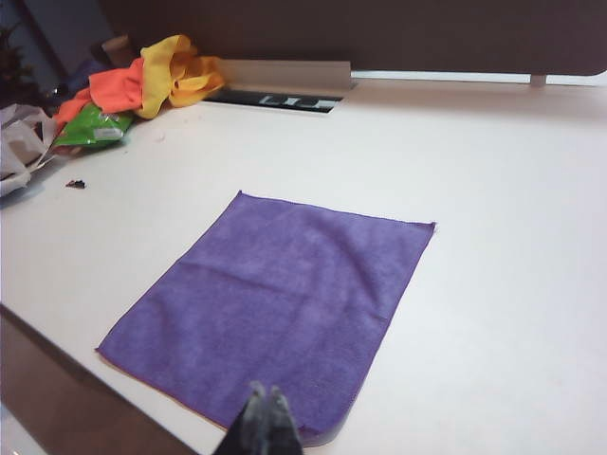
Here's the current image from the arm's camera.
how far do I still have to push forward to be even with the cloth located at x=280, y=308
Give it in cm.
It's 28.9 cm.
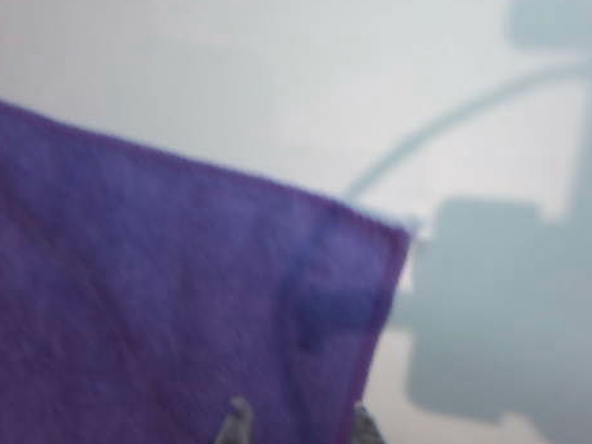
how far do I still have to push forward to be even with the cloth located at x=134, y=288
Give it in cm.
It's 8.3 cm.
